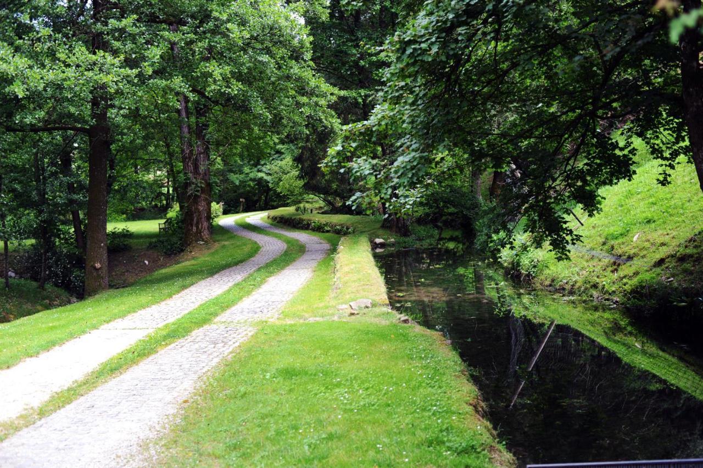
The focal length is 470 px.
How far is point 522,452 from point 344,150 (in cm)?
560

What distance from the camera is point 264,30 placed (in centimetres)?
1878

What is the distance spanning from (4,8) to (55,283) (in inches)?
568

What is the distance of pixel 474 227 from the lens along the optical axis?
30281 mm

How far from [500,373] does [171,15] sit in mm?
16762

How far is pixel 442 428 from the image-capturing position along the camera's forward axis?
19.9 feet

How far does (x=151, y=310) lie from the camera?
13.8 m

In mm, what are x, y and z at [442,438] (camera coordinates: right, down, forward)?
(1133, 2527, 5848)

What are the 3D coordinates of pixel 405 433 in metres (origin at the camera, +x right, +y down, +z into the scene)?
(0.68, 2.50, 5.92)

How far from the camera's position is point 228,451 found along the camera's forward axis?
5.55 m

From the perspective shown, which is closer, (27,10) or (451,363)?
(451,363)

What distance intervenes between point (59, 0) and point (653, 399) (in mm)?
19321

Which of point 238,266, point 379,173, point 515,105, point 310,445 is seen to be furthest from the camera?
point 238,266

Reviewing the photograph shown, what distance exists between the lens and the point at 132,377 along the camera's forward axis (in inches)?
325

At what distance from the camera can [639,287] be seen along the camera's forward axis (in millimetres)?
12734

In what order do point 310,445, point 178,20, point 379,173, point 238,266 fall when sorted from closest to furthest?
point 310,445 → point 379,173 → point 178,20 → point 238,266

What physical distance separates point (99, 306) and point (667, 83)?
15.8 metres

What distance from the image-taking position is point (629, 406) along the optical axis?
24.9 feet

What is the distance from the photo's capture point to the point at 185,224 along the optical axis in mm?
27688

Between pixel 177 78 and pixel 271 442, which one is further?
pixel 177 78

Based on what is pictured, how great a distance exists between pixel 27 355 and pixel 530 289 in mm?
14496

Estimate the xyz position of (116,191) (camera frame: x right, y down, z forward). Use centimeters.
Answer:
(-1423, -255, 2861)

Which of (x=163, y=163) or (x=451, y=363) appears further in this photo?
(x=163, y=163)
